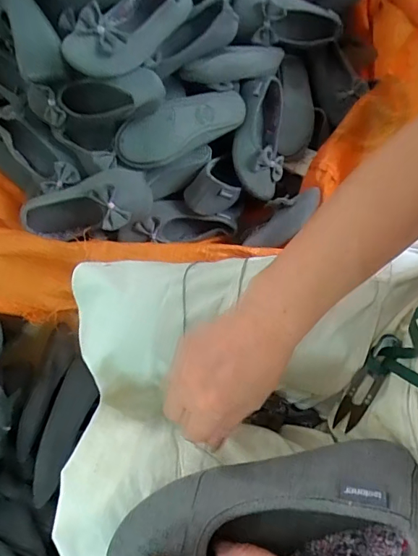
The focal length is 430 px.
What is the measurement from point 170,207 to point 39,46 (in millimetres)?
326

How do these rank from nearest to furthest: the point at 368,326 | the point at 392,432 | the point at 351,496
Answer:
the point at 351,496
the point at 392,432
the point at 368,326

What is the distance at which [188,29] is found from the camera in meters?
0.789

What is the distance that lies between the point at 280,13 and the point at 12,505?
38.68 inches

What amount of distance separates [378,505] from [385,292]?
0.190 metres

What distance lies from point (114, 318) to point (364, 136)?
25.18 inches

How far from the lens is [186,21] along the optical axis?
30.43 inches

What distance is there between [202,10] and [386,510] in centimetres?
78.7

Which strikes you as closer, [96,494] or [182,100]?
[96,494]

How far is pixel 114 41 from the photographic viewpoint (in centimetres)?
64.9

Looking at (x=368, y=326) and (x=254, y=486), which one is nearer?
(x=254, y=486)

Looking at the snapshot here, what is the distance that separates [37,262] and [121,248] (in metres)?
0.141

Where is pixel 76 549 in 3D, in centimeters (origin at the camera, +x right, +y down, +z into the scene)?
(-11.0, 22.7, 35.8)

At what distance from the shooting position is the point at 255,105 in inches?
31.70

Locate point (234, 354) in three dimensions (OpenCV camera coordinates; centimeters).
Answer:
(1.9, 5.6, 31.6)

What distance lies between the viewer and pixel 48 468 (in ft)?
2.184

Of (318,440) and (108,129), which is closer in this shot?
(318,440)

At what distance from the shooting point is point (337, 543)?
0.332 meters

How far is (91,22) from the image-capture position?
0.647 metres

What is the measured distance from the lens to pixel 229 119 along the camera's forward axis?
0.780 metres

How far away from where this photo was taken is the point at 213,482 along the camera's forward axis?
0.326 metres

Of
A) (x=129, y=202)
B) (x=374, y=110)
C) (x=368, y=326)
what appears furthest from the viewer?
(x=374, y=110)

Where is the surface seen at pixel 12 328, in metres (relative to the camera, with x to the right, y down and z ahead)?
(-0.365, 0.094, 0.800)
